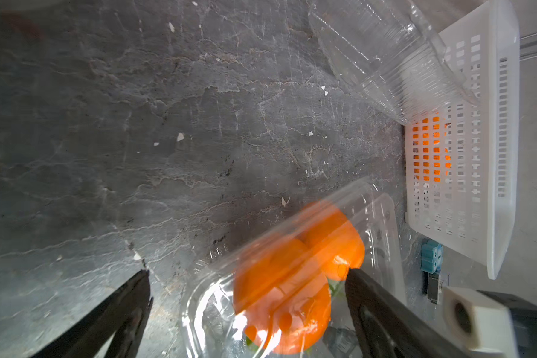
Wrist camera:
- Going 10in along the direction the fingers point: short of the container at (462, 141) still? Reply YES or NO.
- NO
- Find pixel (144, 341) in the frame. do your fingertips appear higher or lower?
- In the frame, the fingertips appear higher than pixel (144, 341).
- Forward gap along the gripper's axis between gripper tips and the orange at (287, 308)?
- Approximately 0.7cm.
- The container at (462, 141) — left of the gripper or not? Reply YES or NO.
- NO
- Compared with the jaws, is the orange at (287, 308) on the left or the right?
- From what I can see, right.
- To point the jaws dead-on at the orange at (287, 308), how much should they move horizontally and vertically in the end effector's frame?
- The gripper should go 2.1cm to the right and 2.8cm down.
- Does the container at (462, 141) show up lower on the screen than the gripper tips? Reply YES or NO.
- NO.
